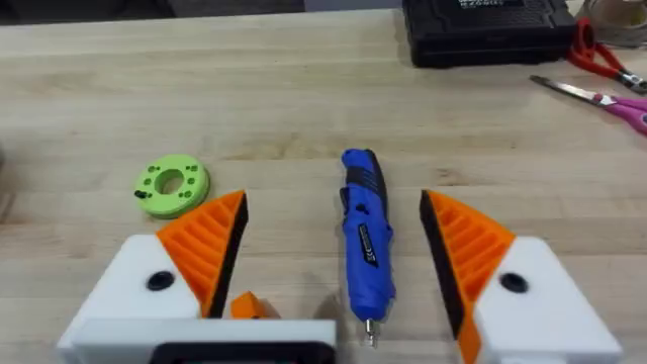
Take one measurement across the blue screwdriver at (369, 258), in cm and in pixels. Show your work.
Real span: about 21.3 cm
Endpoints: (361, 150), (376, 336)
Apparent span = sqrt((376 - 361)^2 + (336 - 150)^2) = 187 px
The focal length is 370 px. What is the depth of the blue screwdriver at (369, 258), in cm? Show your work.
Distance = focal length * real span / apparent span = 370 * 21.3 / 187 = 42.1 cm
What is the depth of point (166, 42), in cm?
64.2
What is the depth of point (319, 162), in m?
0.50
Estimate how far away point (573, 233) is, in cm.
42.6
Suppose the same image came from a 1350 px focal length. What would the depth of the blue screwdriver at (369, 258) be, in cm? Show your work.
Distance = focal length * real span / apparent span = 1350 * 21.3 / 187 = 153.8 cm
